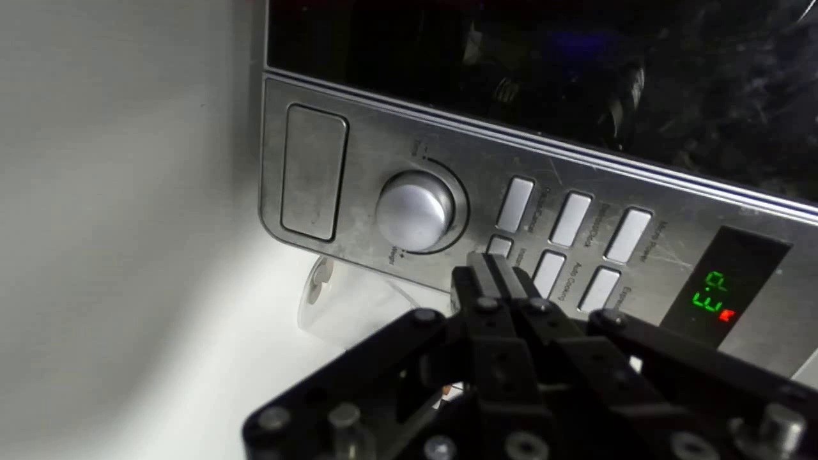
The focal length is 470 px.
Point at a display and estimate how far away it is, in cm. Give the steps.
Location: (723, 291)
Edge pixels: (695, 267), (750, 302)
Size in pixels = √((750 − 695)² + (302 − 267)²) = 65 px
True size ≈ 2.4 cm
Distance from the camera = focal length × true size / size in pixels = 470 × 2.4 / 65 = 17.4 cm
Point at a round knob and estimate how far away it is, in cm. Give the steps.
Location: (413, 213)
Edge pixels: (398, 247), (430, 174)
Size in pixels = √((430 − 398)² + (247 − 174)²) = 80 px
True size ≈ 3.2 cm
Distance from the camera = focal length × true size / size in pixels = 470 × 3.2 / 80 = 18.8 cm
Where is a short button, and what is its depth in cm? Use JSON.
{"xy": [499, 245], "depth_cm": 18.5}
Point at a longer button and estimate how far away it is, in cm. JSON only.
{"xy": [547, 274], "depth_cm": 18.5}
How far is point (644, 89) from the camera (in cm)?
15.2
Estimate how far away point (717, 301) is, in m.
0.174
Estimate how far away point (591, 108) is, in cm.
15.8
